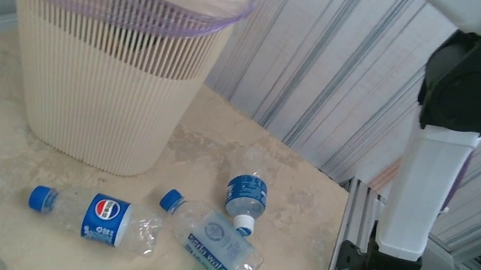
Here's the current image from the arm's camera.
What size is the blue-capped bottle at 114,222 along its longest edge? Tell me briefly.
Looks like 15.5 centimetres.
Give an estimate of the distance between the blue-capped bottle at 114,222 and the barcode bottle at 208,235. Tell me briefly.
Roughly 12.0 centimetres.
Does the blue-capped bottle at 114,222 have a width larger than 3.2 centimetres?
yes
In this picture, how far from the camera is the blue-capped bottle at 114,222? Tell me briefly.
Somewhere near 37.9 centimetres.
